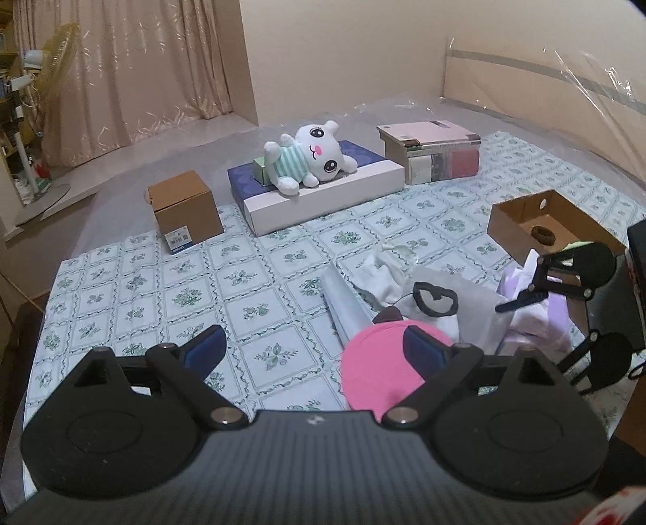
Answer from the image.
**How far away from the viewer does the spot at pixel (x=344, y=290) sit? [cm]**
About 42.2 cm

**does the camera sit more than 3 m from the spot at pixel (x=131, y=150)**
No

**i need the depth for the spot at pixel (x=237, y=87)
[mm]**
About 1440 mm

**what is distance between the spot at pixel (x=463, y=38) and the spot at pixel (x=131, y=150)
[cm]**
About 210.4 cm

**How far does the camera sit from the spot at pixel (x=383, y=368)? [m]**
About 0.199 m

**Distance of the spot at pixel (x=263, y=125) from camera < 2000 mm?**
Yes

